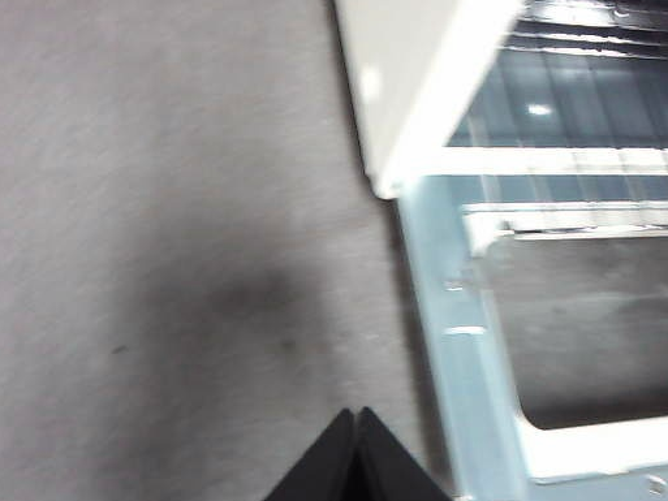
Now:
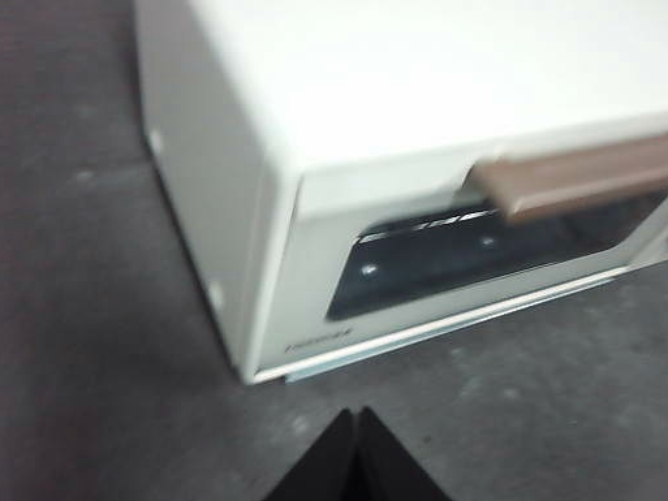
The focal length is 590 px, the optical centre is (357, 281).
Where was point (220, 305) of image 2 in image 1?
[372, 94]
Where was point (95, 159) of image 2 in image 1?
out of view
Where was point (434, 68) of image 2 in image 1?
out of view
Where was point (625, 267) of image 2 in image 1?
out of view
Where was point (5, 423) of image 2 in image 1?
[128, 166]
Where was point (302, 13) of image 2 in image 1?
out of view
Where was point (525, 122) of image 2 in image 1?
out of view
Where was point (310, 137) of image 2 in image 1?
out of view
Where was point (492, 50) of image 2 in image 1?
out of view
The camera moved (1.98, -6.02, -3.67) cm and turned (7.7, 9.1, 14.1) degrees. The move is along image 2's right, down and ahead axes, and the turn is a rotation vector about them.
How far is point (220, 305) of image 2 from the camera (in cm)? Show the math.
Same point in image 1: (372, 94)
Lens distortion: small
Without the rotation = (372, 94) rotated by (-7.7, -9.1, -14.1) degrees = (244, 189)
Disparity in y = 189 - 305 = -116 px
Pixels from centre = 189 - 281 = -92 px
Depth = (focal length * move down - pixels from centre * move ahead) / disparity = (590 * (-6.02) - (-92) * (-3.67)) / (-116) = (-3551.8 - 337.64) / (-116) = -3889.44 / (-116) = 33.5 cm
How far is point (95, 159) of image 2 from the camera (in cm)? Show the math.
Same point in image 1: out of view, so can't triangulate
Estimated depth ~ 44.0 cm
